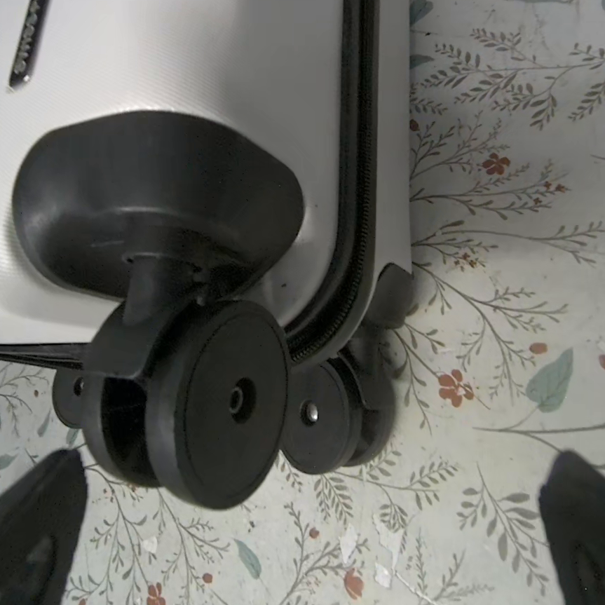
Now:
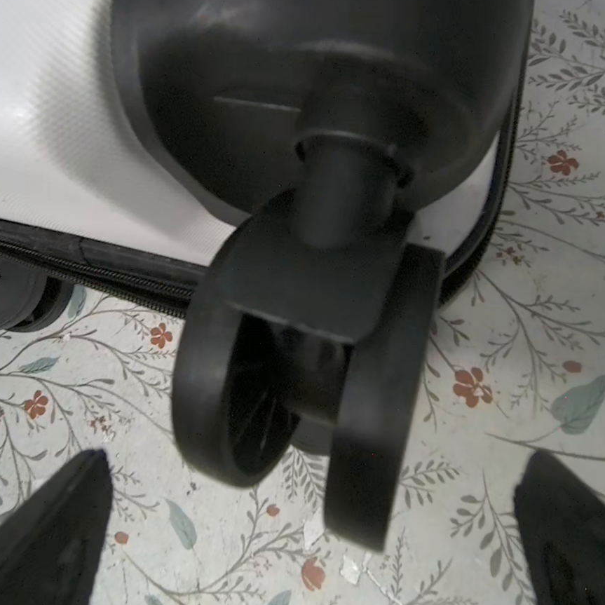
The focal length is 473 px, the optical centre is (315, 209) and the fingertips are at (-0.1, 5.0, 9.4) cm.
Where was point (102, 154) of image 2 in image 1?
[34, 298]
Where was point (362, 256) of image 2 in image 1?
[150, 325]
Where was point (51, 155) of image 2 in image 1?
[5, 308]
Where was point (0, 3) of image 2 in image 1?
out of view
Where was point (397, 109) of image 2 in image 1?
[175, 231]
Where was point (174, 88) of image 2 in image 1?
[64, 249]
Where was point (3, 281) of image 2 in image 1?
[87, 387]
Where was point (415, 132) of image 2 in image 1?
[200, 238]
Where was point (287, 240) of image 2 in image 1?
[116, 324]
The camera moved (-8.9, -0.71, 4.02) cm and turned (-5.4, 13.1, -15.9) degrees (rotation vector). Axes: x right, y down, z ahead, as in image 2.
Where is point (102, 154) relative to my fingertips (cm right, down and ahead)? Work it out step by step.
Same point in image 1: (34, 298)
Lens distortion: small
Without the rotation = (34, 298) rotated by (5.4, -13.1, 15.9) degrees = (-146, 154)
Shift in x = -146 - 102 = -248 px
Pixels from centre = -146 - 315 = -461 px
Depth = (focal length × move right - pixels from centre × move ahead) / shift = (473 × (-8.9) - (-461) × 4.02) / (-248) = (-4209.7 - (-1853.22)) / (-248) = -2356.48 / (-248) = 9.5 cm
Right of the camera = (x - centre x) × depth / focal length = (102 - 315) × 9.5 / 473 = -4.3 cm
Down from the camera = (y - centre y) × depth / focal length = (154 - 209) × 9.5 / 473 = -1.1 cm
Offset = (right, down, depth) - fingertips = (-4.3, -1.1, 9.5) - (-0.1, 5.0, 9.4) = (-4.2, -6.1, 0.1) cm
Is that point where the fingertips would close? no
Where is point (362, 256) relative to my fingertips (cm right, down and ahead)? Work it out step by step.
Same point in image 1: (150, 325)
Lens distortion: small
Without the rotation = (150, 325) rotated by (5.4, -13.1, 15.9) degrees = (-3, 220)
Shift in x = -3 - 362 = -365 px
Pixels from centre = -3 - 315 = -318 px
Depth = (focal length × move right - pixels from centre × move ahead) / shift = (473 × (-8.9) - (-318) × 4.02) / (-365) = (-4209.7 - (-1278.36)) / (-365) = -2931.34 / (-365) = 8.0 cm
Right of the camera = (x - centre x) × depth / focal length = (362 - 315) × 8.0 / 473 = 0.8 cm
Down from the camera = (y - centre y) × depth / focal length = (256 - 209) × 8.0 / 473 = 0.8 cm
Offset = (right, down, depth) - fingertips = (0.8, 0.8, 8.0) - (-0.1, 5.0, 9.4) = (0.9, -4.2, -1.4) cm
Is that point where the fingertips would close? no
